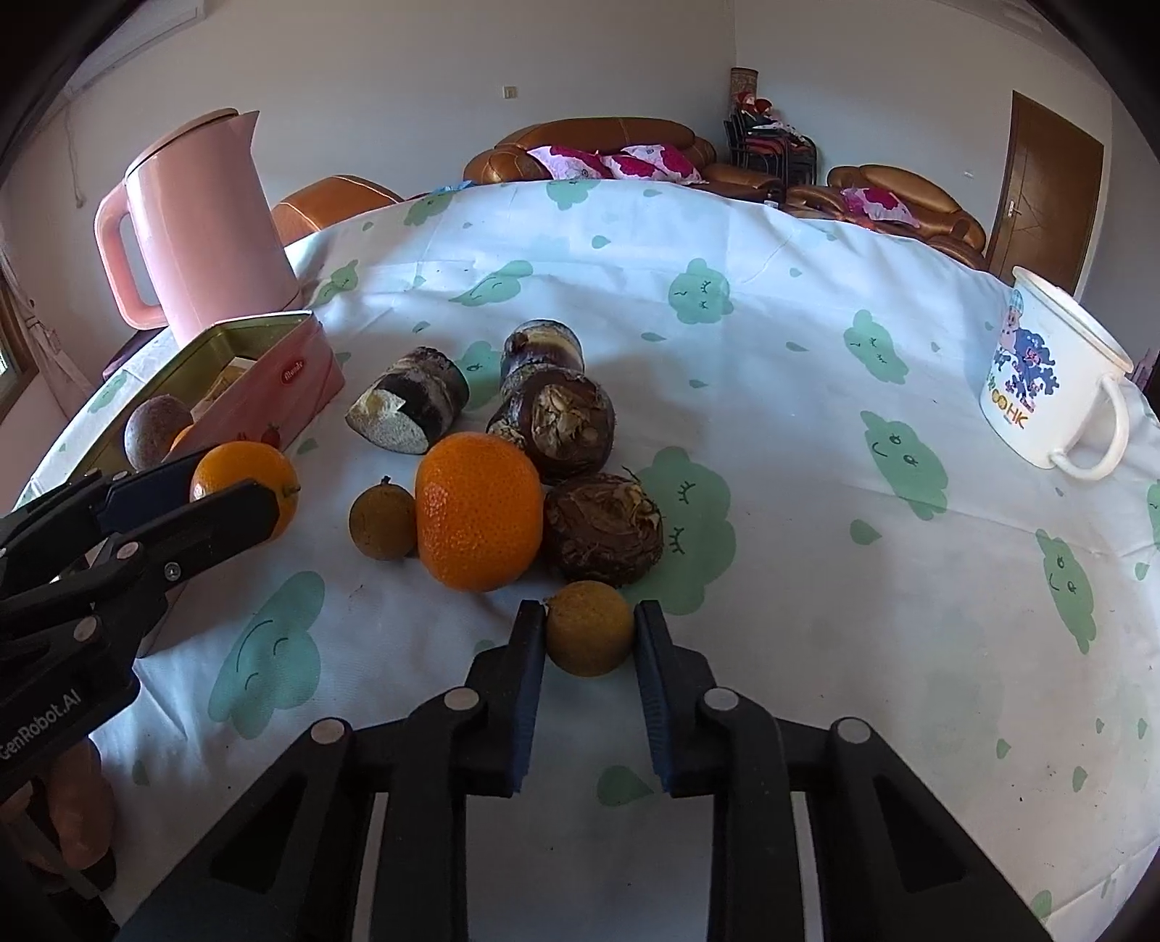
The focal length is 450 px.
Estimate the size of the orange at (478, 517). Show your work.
Physical size: about 4.6 cm
Edges: (478, 432), (478, 591)
Size in the image = 591 - 432 = 159 px
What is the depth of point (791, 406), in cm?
19.1
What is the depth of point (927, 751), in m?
0.089
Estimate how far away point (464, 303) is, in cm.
27.9
